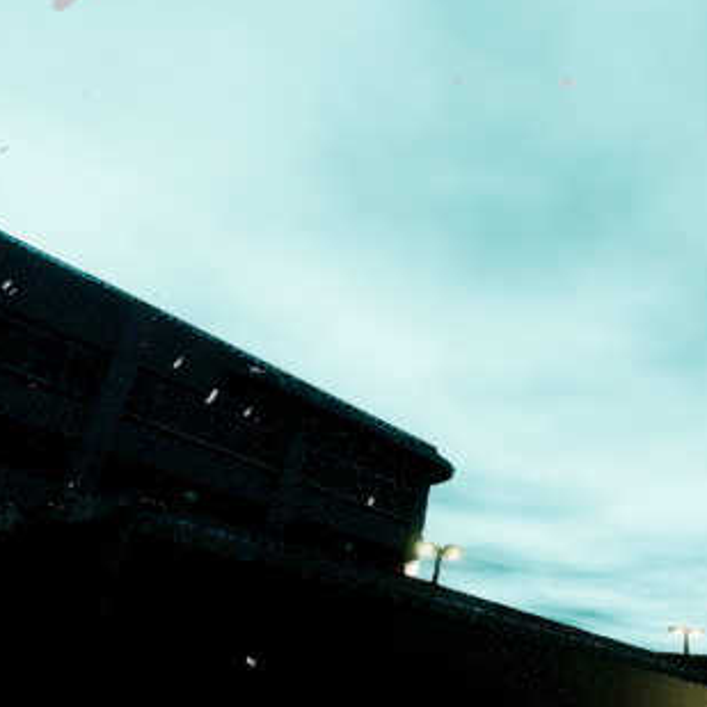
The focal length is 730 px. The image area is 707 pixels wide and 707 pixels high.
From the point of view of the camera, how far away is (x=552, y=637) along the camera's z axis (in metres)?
7.17

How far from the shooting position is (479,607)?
660 cm

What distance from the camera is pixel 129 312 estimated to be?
2831cm

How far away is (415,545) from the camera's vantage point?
35558 millimetres

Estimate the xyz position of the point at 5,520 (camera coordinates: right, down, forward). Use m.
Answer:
(-2.58, 1.28, 6.13)

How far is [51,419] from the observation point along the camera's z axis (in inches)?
1023

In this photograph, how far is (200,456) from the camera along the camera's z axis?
95.9 ft

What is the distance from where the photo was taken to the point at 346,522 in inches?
1312

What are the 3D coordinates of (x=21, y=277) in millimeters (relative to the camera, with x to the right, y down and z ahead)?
(-10605, -2492, 26267)

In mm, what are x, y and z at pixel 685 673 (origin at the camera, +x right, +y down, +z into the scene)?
(4298, 4125, 8886)

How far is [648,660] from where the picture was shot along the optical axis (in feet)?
27.4

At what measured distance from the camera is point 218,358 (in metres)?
30.6
